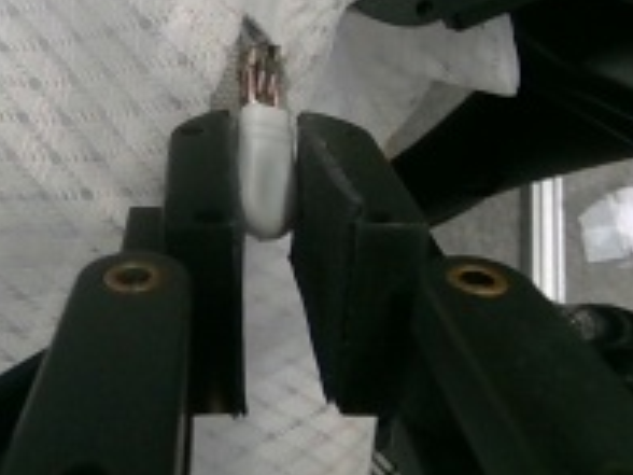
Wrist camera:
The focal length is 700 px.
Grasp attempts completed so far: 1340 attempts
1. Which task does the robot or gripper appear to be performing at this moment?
Grasping a small item.
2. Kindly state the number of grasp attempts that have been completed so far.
1340 attempts
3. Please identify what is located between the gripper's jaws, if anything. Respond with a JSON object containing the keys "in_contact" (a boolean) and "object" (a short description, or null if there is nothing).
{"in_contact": true, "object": "small white piece with a rounded end and copper-coloured parts at its other end"}
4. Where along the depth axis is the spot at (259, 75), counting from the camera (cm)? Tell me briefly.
13.1 centimetres from the camera.
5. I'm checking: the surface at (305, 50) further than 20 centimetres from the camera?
nope
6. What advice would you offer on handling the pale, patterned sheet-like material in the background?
Handle gently; avoid snagging or tearing it.
